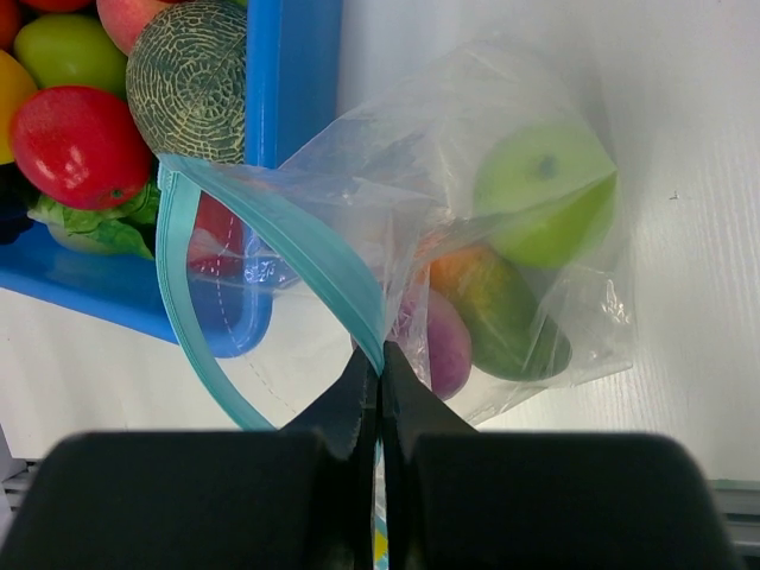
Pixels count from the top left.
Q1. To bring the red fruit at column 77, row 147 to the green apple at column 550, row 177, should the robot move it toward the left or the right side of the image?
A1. right

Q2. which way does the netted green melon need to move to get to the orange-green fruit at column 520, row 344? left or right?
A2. right

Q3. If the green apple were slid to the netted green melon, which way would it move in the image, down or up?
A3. up

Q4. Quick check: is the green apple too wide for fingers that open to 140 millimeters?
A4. no

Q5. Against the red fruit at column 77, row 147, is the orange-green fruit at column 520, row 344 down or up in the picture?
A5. down

